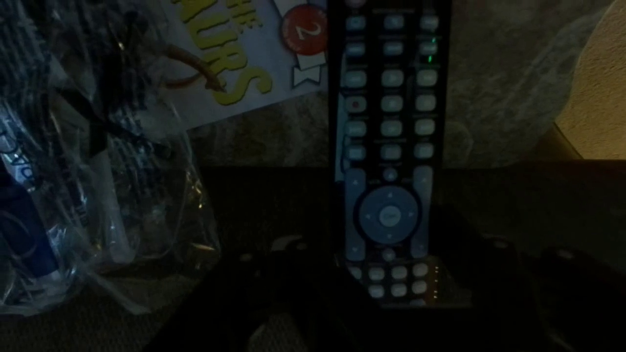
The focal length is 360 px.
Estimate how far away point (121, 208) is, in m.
0.17
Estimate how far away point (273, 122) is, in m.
0.21
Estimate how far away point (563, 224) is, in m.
0.24
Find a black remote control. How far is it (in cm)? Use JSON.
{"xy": [390, 33], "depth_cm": 13.6}
